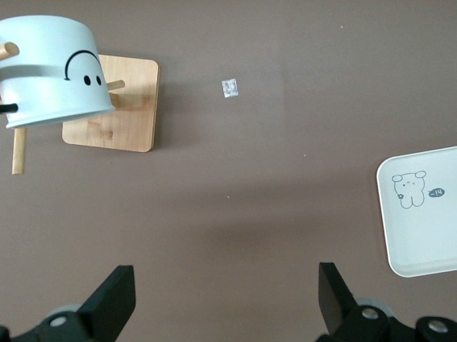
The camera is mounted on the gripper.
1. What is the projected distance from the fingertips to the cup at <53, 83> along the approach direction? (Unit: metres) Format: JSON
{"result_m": 0.112}
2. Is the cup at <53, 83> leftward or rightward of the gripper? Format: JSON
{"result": "left"}
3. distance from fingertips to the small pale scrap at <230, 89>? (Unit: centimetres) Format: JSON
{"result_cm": 41.6}
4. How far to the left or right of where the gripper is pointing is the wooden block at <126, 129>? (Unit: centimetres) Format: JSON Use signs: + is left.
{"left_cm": 20.3}
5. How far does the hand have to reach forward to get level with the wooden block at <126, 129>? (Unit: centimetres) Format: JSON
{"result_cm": 38.8}
